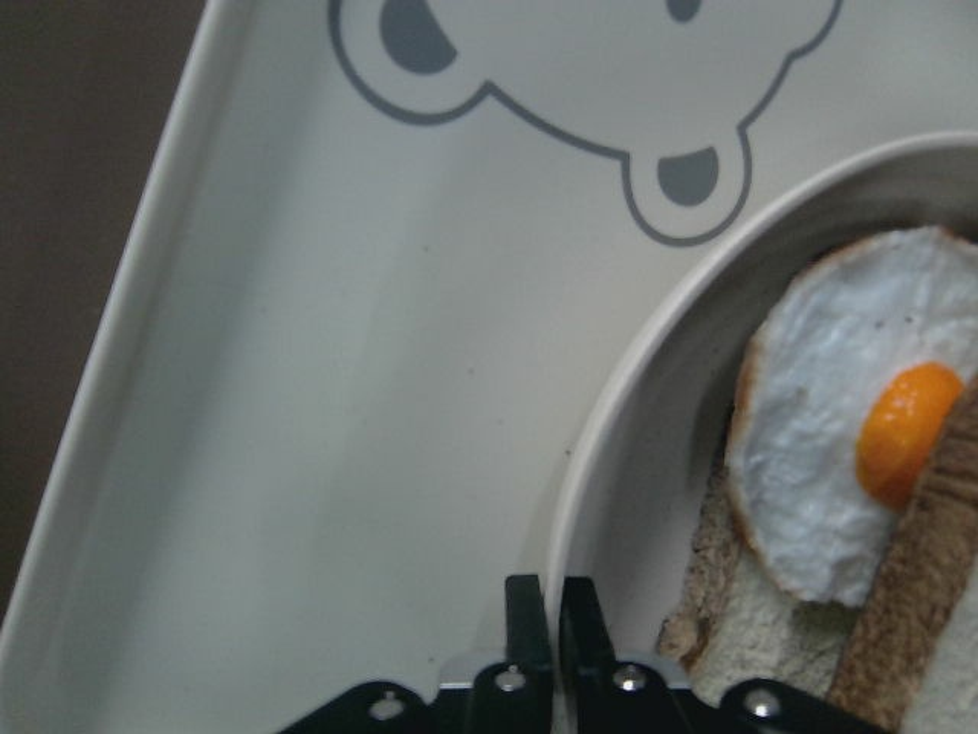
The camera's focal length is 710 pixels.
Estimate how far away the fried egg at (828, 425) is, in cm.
15.7
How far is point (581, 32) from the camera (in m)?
0.153
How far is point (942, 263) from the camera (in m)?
0.154
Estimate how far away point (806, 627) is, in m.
0.172
